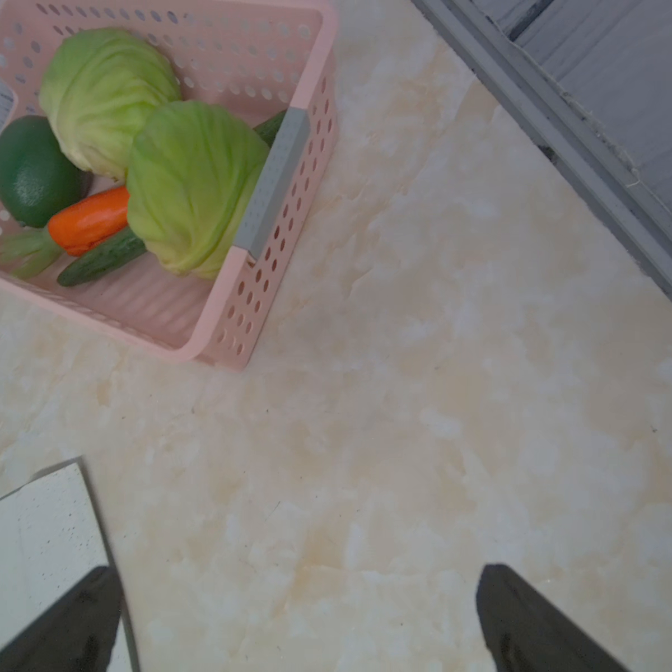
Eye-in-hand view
Query: how to center the jaws on the pink basket at pixel (250, 54)? left or right, up or down, how much
I need it in centimeters.
Result: 3.7 centimeters left, 14.1 centimeters up.
Query: What is the depth gap between the gripper fingertips and the pink basket at pixel (250, 54), along the approach direction only, in centimeters?
Result: 25.5 centimeters.
